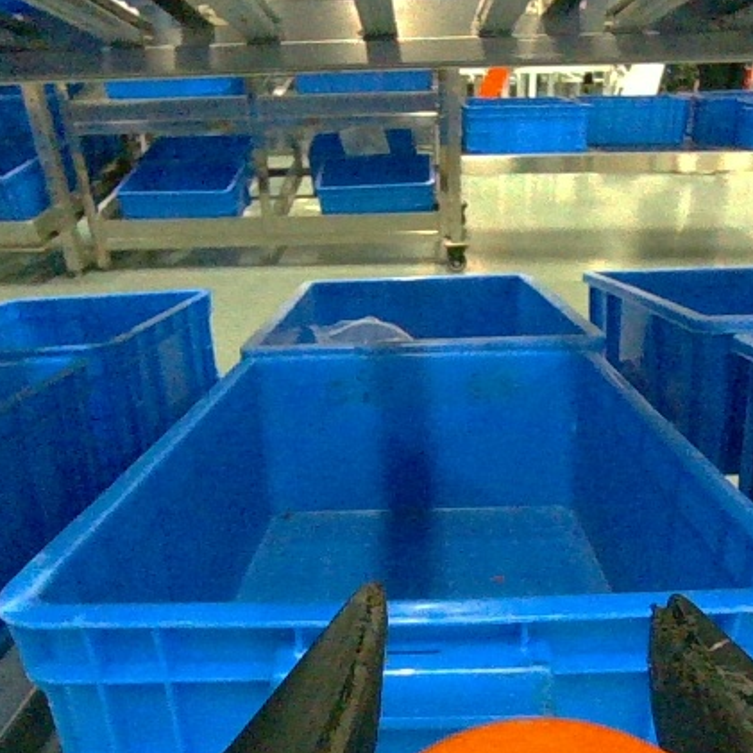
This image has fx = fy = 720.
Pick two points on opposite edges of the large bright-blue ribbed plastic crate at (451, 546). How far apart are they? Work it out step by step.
Real span ≈ 33.5 cm
Endpoints: (14, 638), (732, 488)
Span in pixels = √((732 - 14)² + (638 - 488)²) = 734 px
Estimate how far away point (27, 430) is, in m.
0.59
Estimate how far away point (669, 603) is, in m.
0.10
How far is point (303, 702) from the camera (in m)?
0.08
